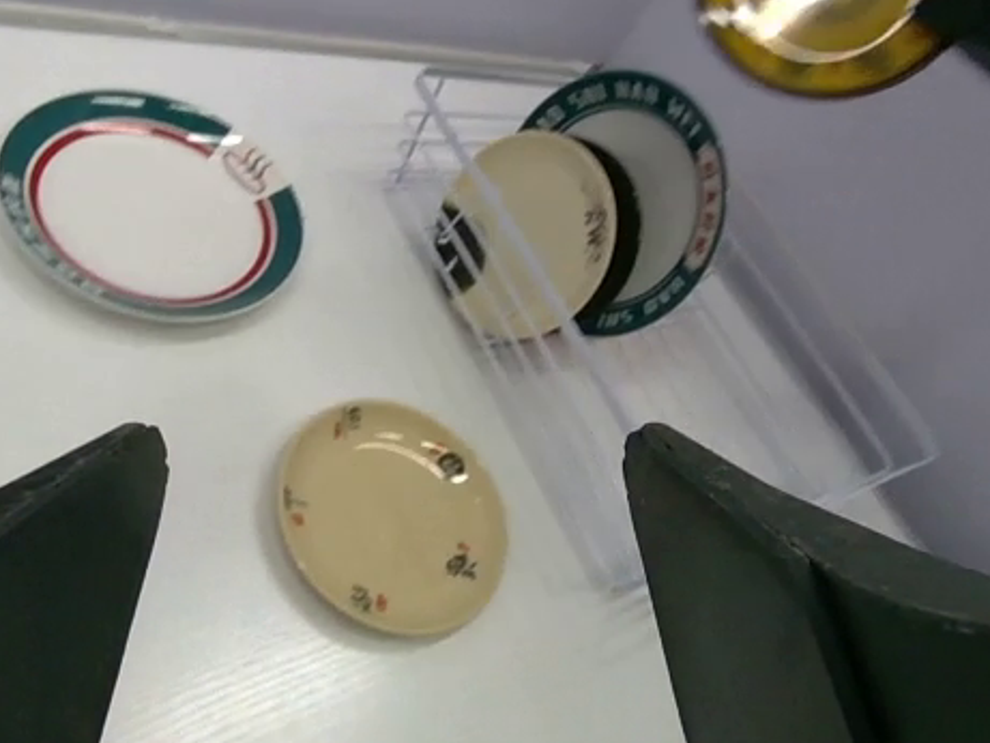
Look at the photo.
d(the plate seen at [389, 505], the dish rack seen at [752, 366]) = 44.3 cm
true width of the plate seen at [389, 505] = 15.1 cm
far object the dish rack vs the plate seen at [389, 505] = the dish rack
